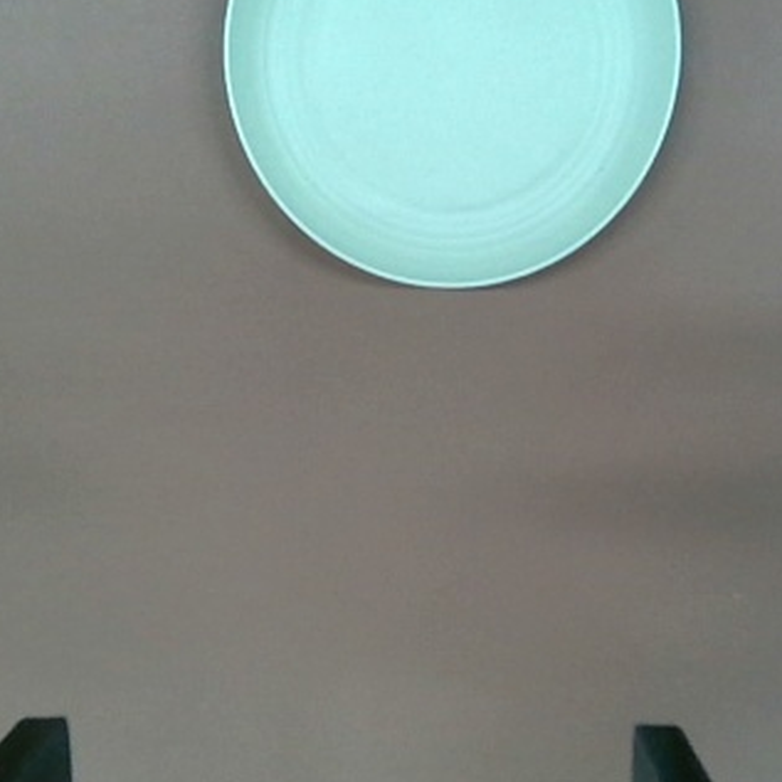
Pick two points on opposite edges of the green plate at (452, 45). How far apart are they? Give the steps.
True span ≈ 22.8 cm
Opposite edges: (223, 48), (682, 48)
Span in the image = 682 − 223 = 459 px
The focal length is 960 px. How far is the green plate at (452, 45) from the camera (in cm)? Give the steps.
Distance from the camera = focal length × true span / span in the image = 960 × 22.8 / 459 = 47.7 cm
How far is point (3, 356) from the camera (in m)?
0.55
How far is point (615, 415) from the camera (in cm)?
55.0
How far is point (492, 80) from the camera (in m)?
0.49
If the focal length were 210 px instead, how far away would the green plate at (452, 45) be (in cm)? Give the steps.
Distance from the camera = focal length × true span / span in the image = 210 × 22.8 / 459 = 10.4 cm
